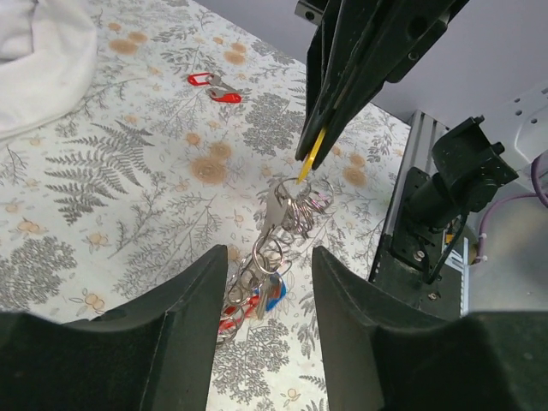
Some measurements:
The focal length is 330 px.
Input: Is the point at <72, 66> out past 800 mm from the camera?
Options: Yes | No
Output: No
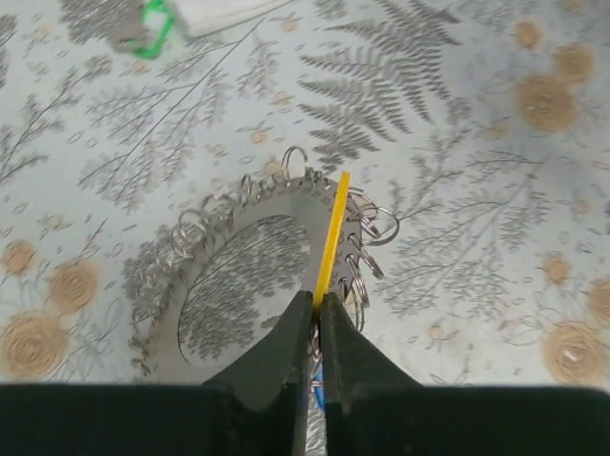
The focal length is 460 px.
Input: Is the point at <603, 8> out past 730 mm from the camera?
Options: Yes | No
Output: No
